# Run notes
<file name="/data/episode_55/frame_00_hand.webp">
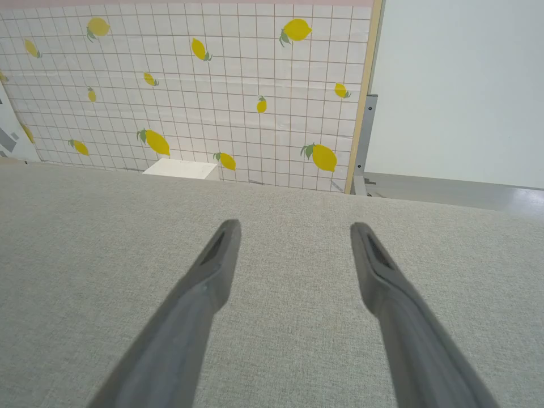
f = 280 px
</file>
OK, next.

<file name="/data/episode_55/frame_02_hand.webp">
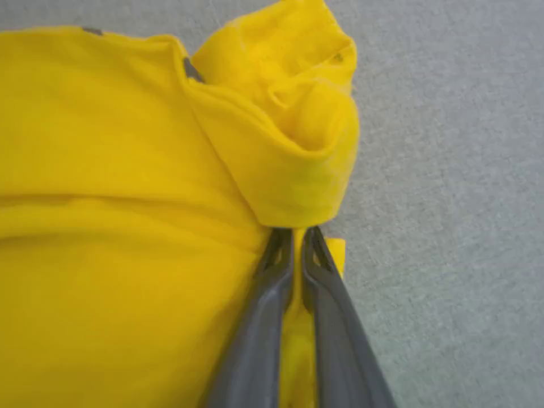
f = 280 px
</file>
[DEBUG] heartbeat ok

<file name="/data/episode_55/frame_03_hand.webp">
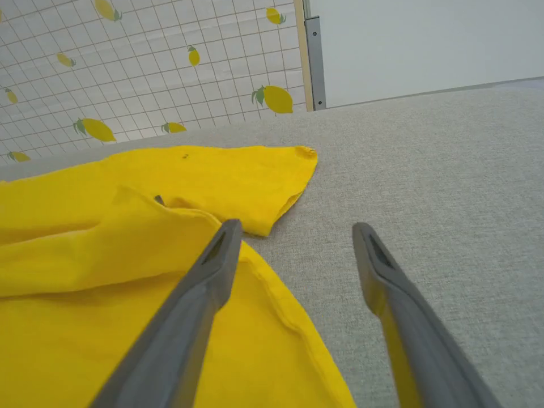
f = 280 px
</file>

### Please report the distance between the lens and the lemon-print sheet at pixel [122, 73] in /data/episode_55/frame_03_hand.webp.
approximately 78.6 cm

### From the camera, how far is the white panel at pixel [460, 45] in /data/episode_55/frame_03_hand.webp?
approximately 84.0 cm

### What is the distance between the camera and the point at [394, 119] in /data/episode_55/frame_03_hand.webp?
approximately 29.1 cm

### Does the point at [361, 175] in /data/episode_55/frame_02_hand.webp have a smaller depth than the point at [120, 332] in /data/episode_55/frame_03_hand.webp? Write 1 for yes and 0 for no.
1

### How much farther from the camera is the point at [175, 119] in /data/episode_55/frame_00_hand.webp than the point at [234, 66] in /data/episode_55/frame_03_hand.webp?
16.7 cm

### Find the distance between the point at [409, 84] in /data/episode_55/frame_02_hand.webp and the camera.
approximately 13.4 cm

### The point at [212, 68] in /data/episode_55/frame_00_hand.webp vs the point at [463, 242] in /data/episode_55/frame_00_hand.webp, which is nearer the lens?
the point at [463, 242] in /data/episode_55/frame_00_hand.webp

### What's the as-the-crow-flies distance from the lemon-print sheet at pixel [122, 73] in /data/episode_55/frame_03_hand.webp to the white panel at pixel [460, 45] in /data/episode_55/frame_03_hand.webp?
approximately 102.6 cm

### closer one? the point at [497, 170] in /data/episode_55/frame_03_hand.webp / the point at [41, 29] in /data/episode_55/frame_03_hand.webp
the point at [497, 170] in /data/episode_55/frame_03_hand.webp

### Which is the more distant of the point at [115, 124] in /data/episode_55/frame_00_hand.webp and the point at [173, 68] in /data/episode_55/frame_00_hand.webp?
the point at [115, 124] in /data/episode_55/frame_00_hand.webp

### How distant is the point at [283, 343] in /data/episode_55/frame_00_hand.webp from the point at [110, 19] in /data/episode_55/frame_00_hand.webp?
approximately 97.9 cm

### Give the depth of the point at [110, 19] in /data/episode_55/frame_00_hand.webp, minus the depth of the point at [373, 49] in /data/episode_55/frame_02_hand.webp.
66.2 cm

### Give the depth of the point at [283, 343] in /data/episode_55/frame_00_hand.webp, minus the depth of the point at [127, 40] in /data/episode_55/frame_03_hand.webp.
-51.4 cm

